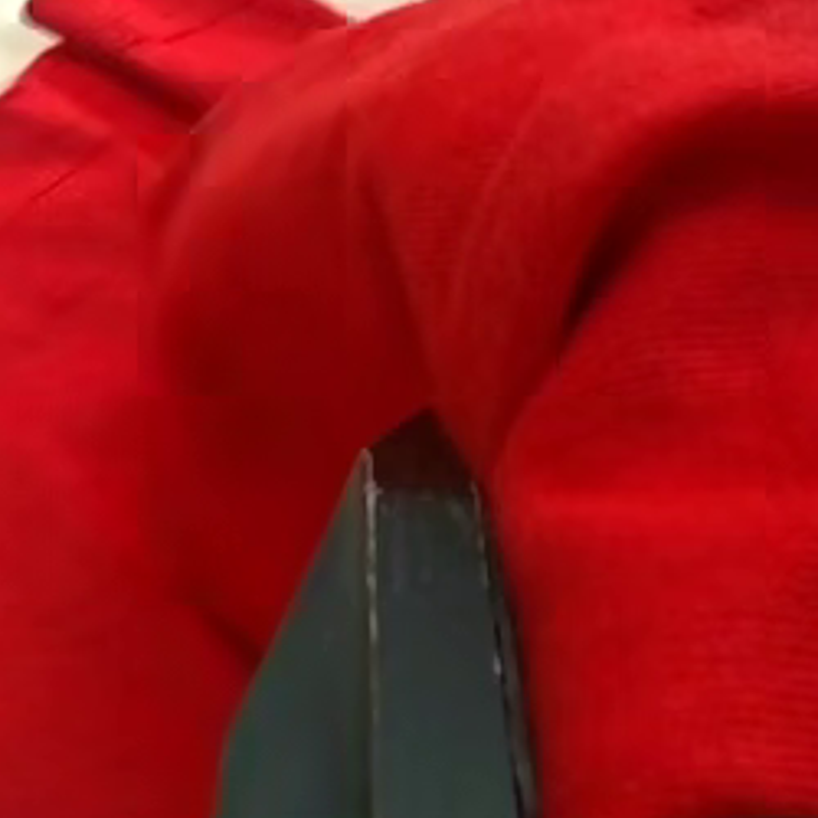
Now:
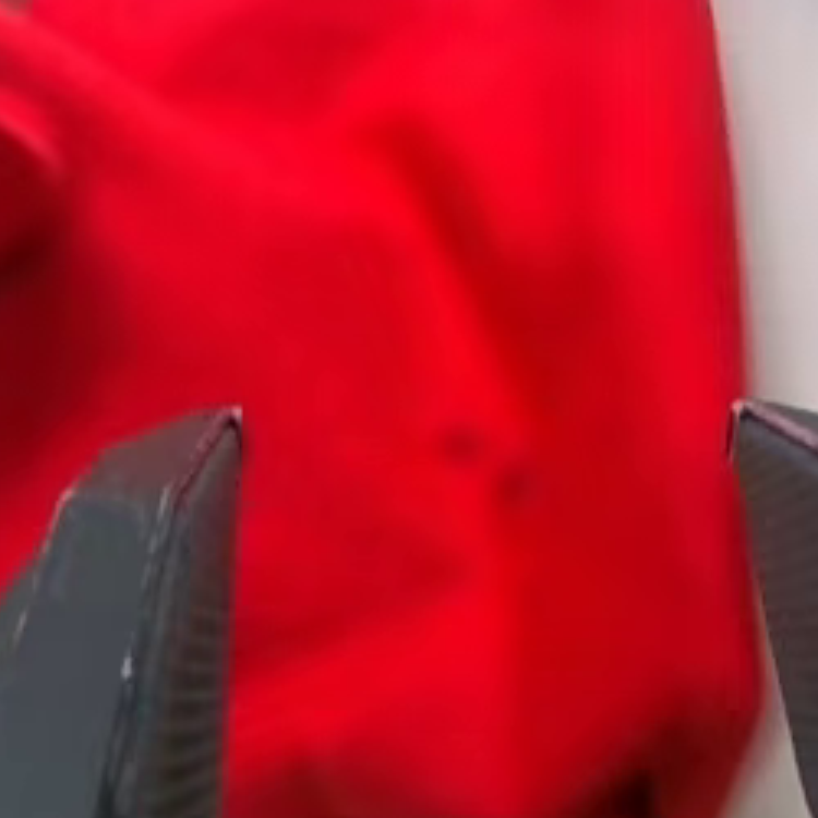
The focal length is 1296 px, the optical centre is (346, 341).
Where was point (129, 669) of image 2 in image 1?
on the gripper
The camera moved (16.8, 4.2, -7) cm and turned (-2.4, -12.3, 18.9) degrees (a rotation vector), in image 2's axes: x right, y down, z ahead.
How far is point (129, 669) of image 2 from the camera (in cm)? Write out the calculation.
In image 1: it moves with the camera, so can't triangulate
Estimated depth ≈ 6.4 cm
